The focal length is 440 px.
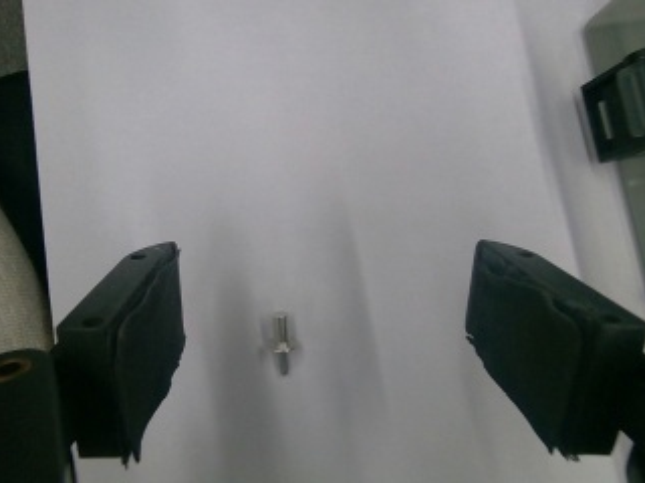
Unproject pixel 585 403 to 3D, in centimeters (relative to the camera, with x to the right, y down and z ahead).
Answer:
(4.0, 2.5, 7.0)

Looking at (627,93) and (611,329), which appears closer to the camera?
(611,329)

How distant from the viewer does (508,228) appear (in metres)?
0.150

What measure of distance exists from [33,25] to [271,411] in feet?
0.473

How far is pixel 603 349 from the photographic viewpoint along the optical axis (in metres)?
0.067

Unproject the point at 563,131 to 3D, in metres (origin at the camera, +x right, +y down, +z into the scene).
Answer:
(0.082, -0.038, 0.157)

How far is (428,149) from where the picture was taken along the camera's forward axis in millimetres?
149

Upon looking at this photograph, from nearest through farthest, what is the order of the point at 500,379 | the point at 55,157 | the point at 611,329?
the point at 611,329, the point at 500,379, the point at 55,157

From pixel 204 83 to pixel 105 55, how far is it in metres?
0.033

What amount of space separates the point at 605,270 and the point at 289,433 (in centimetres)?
11.7

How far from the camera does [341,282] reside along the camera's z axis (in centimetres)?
14.0

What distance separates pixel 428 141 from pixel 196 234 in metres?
0.082

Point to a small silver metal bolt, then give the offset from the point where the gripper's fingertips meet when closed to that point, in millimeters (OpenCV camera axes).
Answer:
(281,343), offset (-12, 24, 17)

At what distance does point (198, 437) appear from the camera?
0.128 m

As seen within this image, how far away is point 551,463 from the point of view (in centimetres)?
14.4

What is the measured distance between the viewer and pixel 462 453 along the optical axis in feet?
0.460

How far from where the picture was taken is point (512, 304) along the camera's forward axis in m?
0.085

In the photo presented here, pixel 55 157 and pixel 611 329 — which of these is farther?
pixel 55 157
